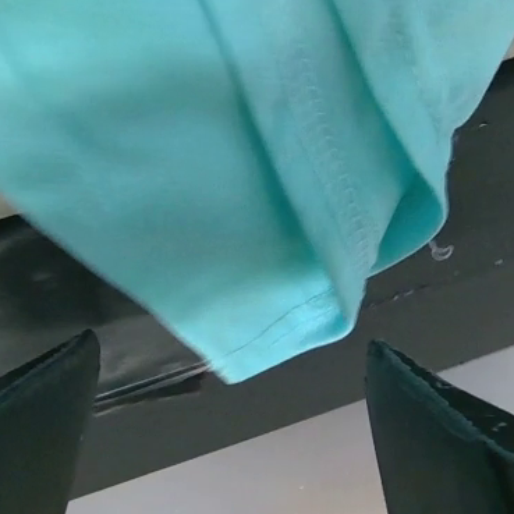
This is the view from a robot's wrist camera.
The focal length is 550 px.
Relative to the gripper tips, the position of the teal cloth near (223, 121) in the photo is higher.
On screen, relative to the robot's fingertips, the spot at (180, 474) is lower.
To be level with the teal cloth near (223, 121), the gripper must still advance 3 cm.
